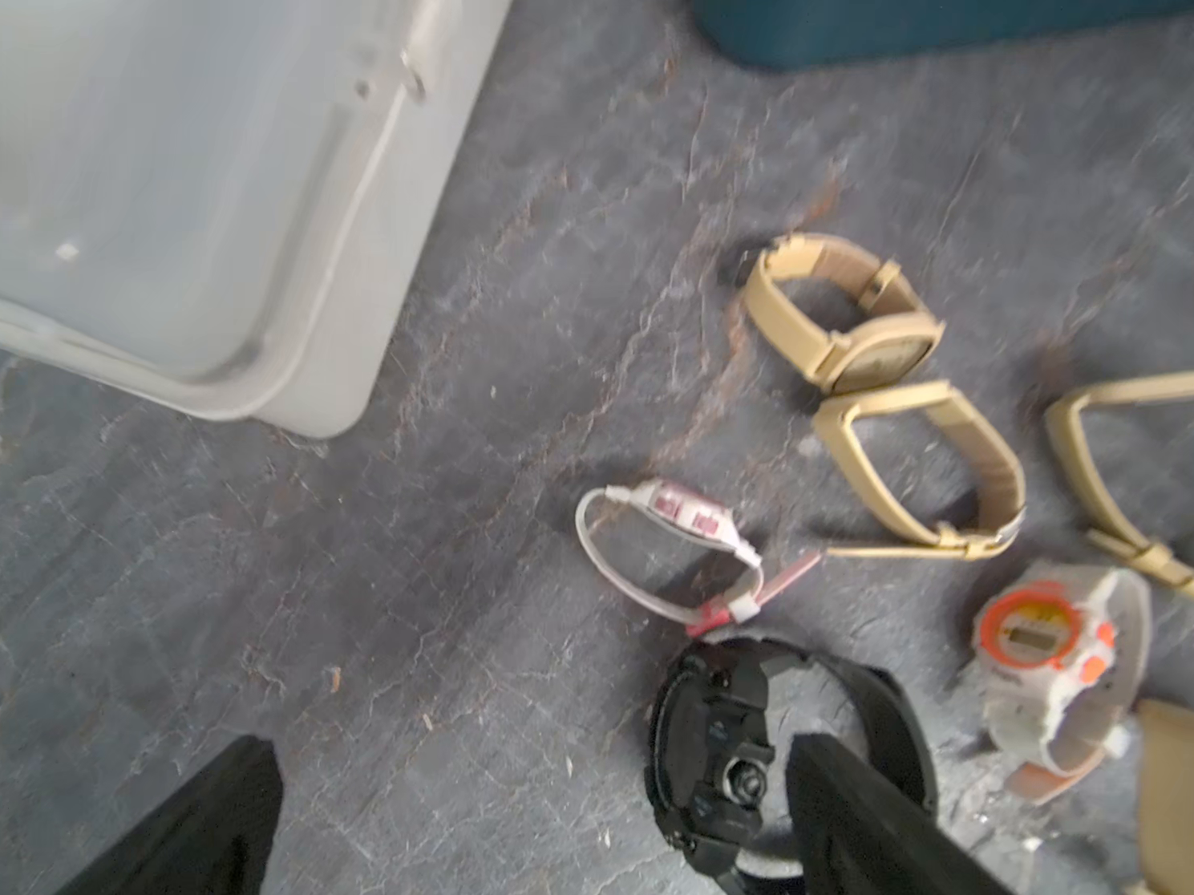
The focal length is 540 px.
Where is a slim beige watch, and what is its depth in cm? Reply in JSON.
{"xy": [860, 358], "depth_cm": 18.0}
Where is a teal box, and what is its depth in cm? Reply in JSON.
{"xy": [785, 34], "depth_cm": 20.8}
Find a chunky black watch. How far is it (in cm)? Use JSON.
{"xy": [710, 747], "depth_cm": 14.5}
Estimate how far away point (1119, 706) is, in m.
0.16
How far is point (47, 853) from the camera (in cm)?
20.5
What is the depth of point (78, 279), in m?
0.11
